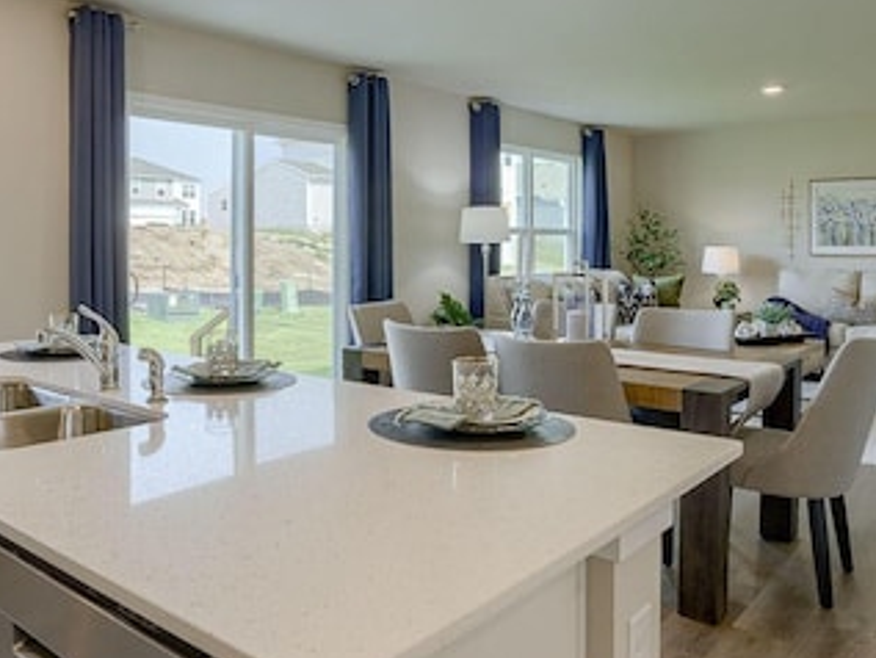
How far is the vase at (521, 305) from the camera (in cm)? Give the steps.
Edge pixels: (523, 280), (523, 337)
Actual size: about 26.4 cm
Size in the image = 337 - 280 = 57 px
Focal length: about 830 px
Distance = focal length * actual size / size in the image = 830 * 26.4 / 57 = 384.4 cm
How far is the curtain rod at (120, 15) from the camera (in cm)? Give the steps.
Edge pixels: (68, 9), (142, 22)
Actual size: about 38.1 cm
Size in the image = sqrt((142 - 68)^2 + (22 - 9)^2) = 75 px
Distance = focal length * actual size / size in the image = 830 * 38.1 / 75 = 421.6 cm
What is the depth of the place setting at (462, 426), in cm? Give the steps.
Edge pixels: (368, 424), (573, 424)
Actual size: about 38.6 cm
Size in the image = 573 - 368 = 205 px
Distance = focal length * actual size / size in the image = 830 * 38.6 / 205 = 156.3 cm
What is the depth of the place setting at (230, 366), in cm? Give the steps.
Edge pixels: (172, 376), (290, 376)
Actual size: about 29.8 cm
Size in the image = 290 - 172 = 118 px
Distance = focal length * actual size / size in the image = 830 * 29.8 / 118 = 209.6 cm
